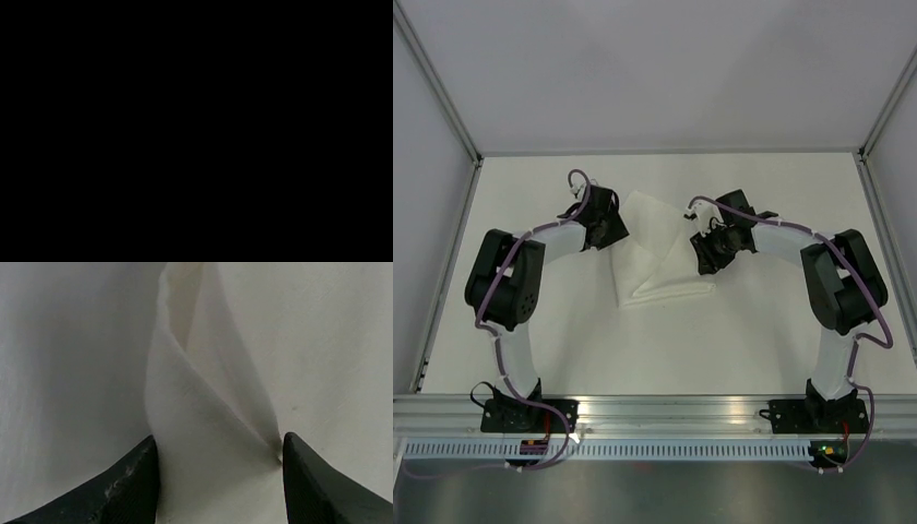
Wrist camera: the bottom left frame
### if the hand moves 2.8 inches straight ahead, does it still fall short of the cloth at (386,304)
No

### Which way should I jog the tool to line it up with the cloth at (386,304), left or right? Reply in plain English.
Looks like right.

